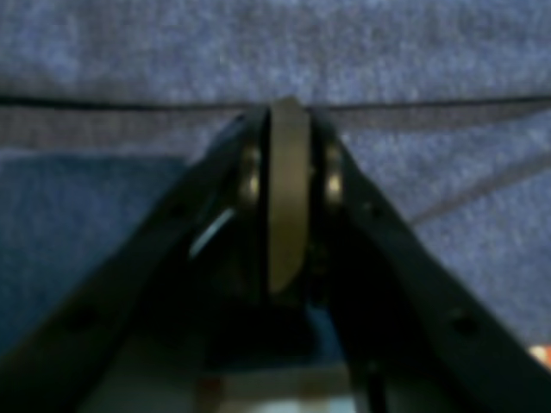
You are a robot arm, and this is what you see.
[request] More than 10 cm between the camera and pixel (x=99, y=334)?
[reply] No
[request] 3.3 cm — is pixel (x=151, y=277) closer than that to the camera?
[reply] No
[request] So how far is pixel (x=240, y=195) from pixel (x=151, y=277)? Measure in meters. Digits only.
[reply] 0.03
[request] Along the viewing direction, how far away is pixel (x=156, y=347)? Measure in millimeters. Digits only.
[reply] 72
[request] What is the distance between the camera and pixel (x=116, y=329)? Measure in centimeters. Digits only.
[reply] 6
